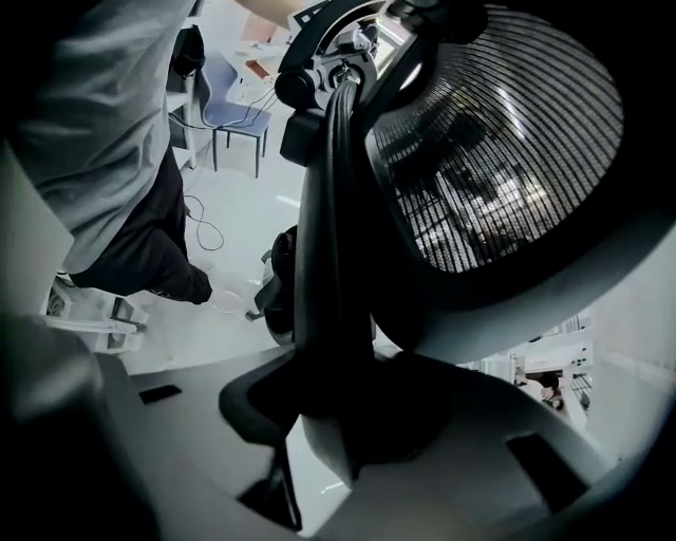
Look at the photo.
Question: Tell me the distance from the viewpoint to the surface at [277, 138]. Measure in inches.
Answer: 52.6

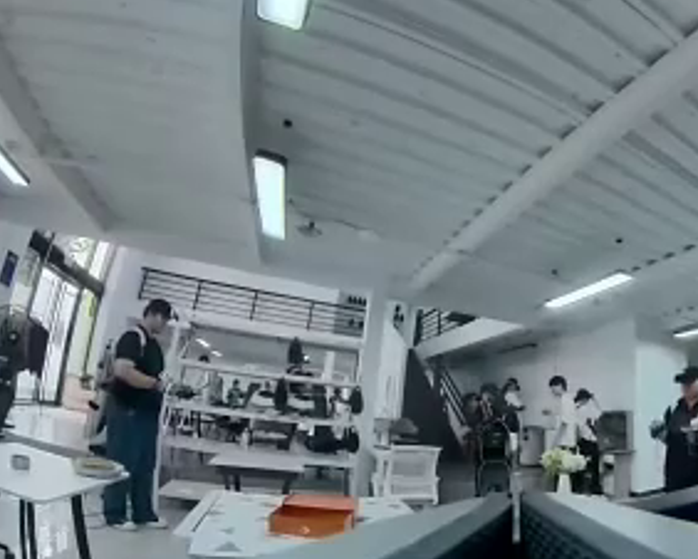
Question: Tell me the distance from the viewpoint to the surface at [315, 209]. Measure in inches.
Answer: 143.0

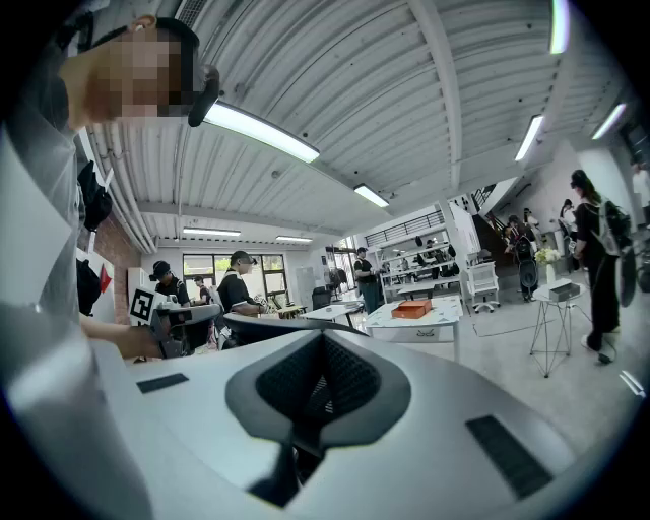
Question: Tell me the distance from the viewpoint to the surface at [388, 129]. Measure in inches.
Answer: 61.2

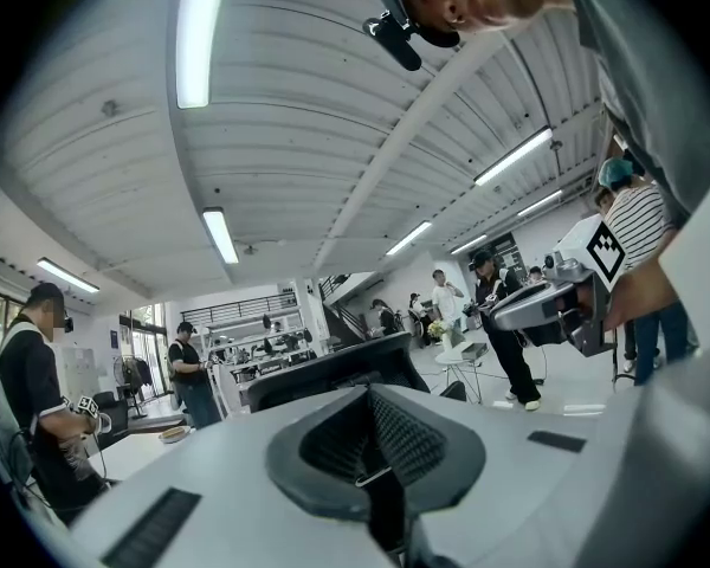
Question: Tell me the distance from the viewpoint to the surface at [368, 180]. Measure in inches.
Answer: 76.0

